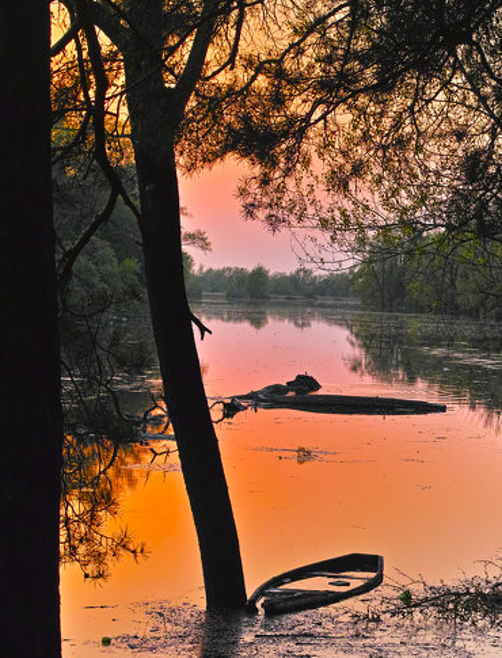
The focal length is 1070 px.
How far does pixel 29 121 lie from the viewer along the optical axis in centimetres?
393

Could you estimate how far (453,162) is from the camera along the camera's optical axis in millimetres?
8253

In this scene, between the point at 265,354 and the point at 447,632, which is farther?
the point at 265,354

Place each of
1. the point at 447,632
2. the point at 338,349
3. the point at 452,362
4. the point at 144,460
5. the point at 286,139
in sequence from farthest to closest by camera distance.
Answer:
the point at 338,349, the point at 452,362, the point at 144,460, the point at 447,632, the point at 286,139

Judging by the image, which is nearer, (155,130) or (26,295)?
(26,295)

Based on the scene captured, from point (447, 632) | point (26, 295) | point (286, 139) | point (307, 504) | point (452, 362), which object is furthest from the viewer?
point (452, 362)

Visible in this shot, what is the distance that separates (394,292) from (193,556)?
4954 centimetres

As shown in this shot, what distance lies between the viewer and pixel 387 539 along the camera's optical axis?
1420 cm

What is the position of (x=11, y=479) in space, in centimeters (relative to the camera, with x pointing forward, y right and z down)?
(384, -85, 54)

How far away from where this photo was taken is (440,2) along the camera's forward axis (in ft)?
18.4

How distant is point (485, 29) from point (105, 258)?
156 ft

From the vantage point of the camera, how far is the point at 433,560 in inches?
510

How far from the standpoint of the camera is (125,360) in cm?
786

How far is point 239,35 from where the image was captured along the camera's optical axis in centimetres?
633

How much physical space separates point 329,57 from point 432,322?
2352 inches

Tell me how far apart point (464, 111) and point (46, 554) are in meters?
4.88

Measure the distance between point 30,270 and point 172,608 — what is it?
7.76 meters

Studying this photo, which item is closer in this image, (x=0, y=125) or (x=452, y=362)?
(x=0, y=125)

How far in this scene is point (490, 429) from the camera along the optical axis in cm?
2469

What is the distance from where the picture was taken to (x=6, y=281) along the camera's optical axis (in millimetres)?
3839

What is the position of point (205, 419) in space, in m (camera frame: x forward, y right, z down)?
(10.35, -0.44, 0.88)

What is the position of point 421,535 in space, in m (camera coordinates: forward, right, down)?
(14.43, 2.33, 2.82)

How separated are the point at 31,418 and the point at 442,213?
6439 mm
